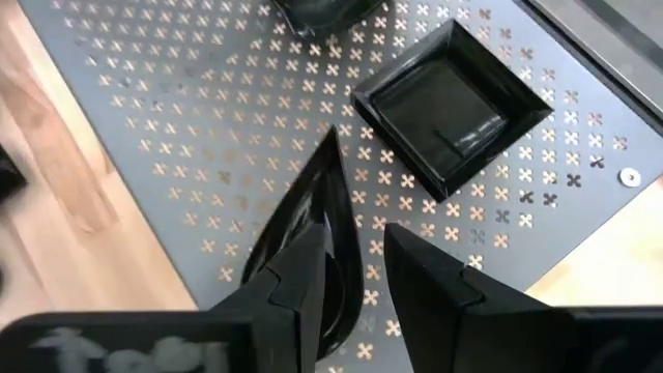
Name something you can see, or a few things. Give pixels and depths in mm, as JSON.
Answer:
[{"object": "black teardrop plate", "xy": [310, 211], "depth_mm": 149}, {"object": "small square plate", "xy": [454, 104], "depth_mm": 152}]

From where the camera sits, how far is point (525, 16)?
184mm

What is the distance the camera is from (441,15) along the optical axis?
0.614ft

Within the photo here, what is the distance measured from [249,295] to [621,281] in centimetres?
34.8

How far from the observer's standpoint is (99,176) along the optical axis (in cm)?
33.3

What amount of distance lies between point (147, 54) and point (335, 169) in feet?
0.415

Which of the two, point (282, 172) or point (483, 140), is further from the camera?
point (282, 172)

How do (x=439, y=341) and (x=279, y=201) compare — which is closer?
(x=439, y=341)

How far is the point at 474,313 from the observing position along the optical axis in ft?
0.183

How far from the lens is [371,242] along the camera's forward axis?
0.157 m

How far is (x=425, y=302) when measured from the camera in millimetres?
74

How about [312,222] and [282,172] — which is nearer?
[312,222]

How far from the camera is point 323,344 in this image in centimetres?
14.3

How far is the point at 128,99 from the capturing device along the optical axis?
180 mm

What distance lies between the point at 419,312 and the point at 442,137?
0.290ft

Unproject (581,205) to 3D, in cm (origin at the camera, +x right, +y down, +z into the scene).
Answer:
(11.9, 1.0, 15.7)

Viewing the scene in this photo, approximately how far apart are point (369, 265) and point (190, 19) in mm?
169

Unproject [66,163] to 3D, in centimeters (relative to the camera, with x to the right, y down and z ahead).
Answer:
(-26.7, -2.2, 33.8)
